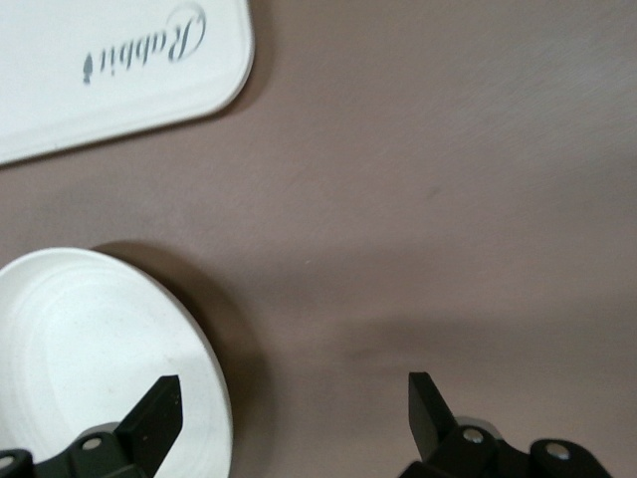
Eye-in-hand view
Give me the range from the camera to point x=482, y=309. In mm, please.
It's about 184 mm away.
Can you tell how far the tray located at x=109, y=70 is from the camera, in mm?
About 212 mm from the camera.
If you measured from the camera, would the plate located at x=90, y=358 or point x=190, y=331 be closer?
Point x=190, y=331.
